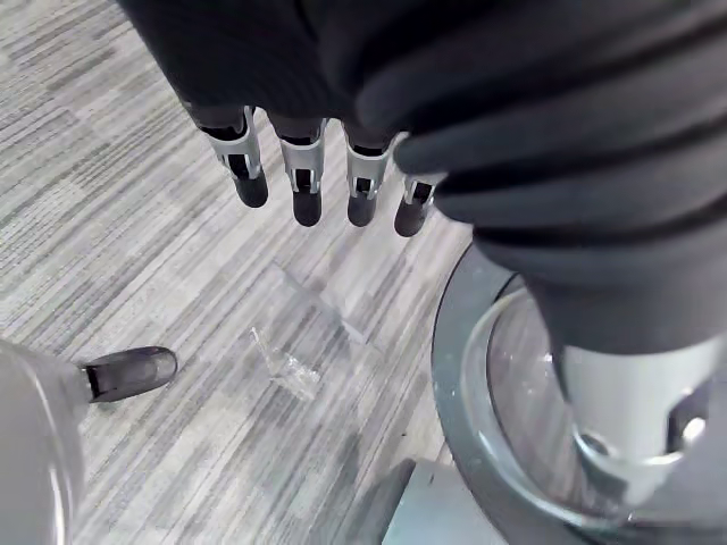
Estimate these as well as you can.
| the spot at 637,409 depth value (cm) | 12.1 |
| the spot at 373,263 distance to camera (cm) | 76.8 |
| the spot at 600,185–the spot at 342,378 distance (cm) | 64.0 |
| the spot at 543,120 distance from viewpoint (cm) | 7.3 |
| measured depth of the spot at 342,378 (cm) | 67.2 |
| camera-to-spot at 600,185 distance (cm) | 7.6 |
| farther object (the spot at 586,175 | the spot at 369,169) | spot at 369,169 |
